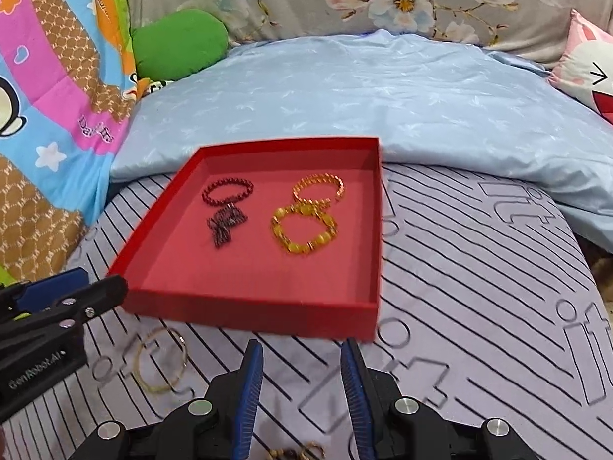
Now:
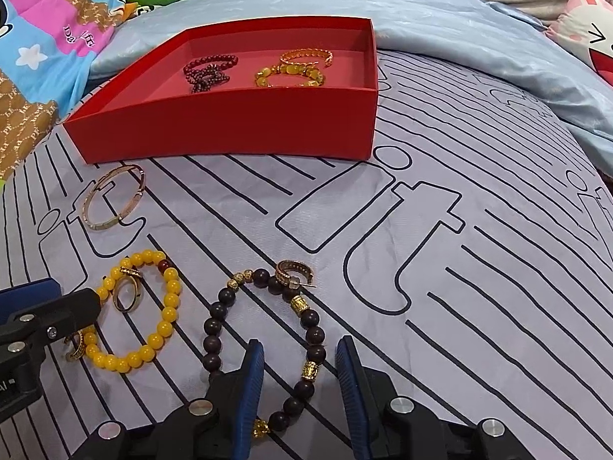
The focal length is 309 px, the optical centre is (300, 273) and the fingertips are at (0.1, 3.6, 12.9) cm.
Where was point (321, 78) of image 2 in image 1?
[333, 225]
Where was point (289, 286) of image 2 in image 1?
out of view
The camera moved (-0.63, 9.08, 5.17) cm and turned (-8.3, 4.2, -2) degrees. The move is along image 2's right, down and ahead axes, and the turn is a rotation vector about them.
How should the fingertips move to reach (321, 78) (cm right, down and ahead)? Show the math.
In image 1: (333, 225)
Lens distortion: too large to triangulate
Depth by eye ≈ 24.0 cm
Right of the camera ≈ 1.9 cm
Down from the camera ≈ -17.8 cm
Offset = (right, down, depth) − fingertips = (1.9, -17.8, 24.0) − (0.1, 3.6, 12.9) = (1.8, -21.4, 11.1) cm
Between the fingers? no
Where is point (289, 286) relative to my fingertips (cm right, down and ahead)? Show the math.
In image 1: out of view, so can't triangulate
Depth by eye ≈ 13.5 cm
Right of the camera = (x − centre x) × depth / focal length = (289 − 300) × 13.5 / 309 = -0.5 cm
Down from the camera = (y − centre y) × depth / focal length = (286 − 273) × 13.5 / 309 = 0.6 cm
Offset = (right, down, depth) − fingertips = (-0.5, 0.6, 13.5) − (0.1, 3.6, 12.9) = (-0.6, -3.0, 0.6) cm
Between the fingers? no
